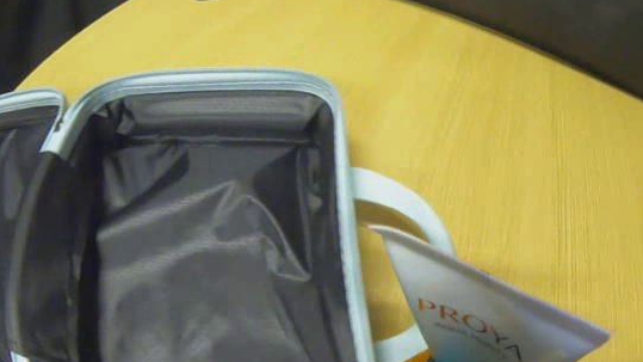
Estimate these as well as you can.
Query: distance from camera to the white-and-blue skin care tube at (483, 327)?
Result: About 0.080 m.
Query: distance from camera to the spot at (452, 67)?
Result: About 0.440 m.
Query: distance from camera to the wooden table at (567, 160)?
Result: About 0.353 m.
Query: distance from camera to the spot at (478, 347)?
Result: About 0.085 m.
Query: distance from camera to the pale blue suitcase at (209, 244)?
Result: About 0.263 m.
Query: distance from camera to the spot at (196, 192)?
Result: About 0.283 m.
